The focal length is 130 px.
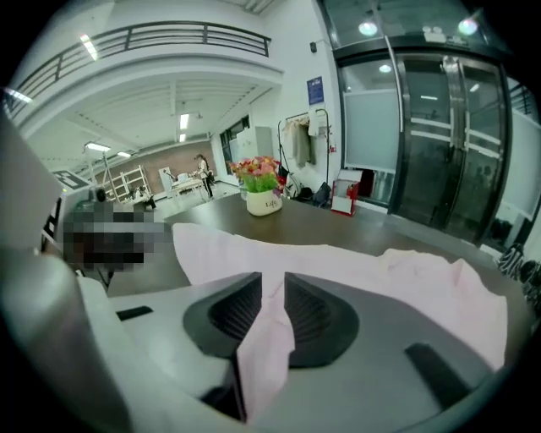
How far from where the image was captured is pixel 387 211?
1.616 meters

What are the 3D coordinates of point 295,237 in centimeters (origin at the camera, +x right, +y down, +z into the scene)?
(5.6, 6.2, 30.1)

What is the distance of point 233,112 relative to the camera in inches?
136.97

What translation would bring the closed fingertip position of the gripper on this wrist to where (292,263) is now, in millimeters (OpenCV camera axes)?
(42, 40, 111)

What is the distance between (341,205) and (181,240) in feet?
6.174

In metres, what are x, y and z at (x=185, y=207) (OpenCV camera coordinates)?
(-2.893, -0.127, 3.774)

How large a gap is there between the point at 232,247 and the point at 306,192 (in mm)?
2223

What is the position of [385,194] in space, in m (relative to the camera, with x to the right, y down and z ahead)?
(1.845, -0.282, 1.658)

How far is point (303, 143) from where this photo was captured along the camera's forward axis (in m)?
1.755

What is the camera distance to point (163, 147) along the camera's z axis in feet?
15.031

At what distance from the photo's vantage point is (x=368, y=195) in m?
1.927

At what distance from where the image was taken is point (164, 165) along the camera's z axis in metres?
4.898

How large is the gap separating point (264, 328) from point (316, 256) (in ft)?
0.477

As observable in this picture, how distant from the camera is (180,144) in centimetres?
506.6

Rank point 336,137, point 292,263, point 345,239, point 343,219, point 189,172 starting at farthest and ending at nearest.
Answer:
point 189,172, point 336,137, point 343,219, point 345,239, point 292,263

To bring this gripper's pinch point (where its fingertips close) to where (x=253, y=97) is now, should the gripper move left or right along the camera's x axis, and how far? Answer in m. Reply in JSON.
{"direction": "left", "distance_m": 0.477}

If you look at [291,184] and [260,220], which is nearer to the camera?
[260,220]

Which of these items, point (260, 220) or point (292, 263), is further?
point (260, 220)

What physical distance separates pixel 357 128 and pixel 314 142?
2.526ft

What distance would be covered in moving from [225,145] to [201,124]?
1525 mm

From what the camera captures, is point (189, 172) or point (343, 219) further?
point (189, 172)

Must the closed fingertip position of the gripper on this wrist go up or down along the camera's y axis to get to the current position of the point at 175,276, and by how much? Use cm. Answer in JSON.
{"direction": "down", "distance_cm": 8.5}

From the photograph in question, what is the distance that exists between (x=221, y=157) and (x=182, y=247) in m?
6.741

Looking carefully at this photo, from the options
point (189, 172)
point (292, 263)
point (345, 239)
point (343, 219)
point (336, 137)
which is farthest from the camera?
point (189, 172)

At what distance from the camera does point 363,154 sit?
67.34 inches

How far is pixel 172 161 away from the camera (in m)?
5.091

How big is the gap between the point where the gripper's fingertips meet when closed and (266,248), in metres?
0.158
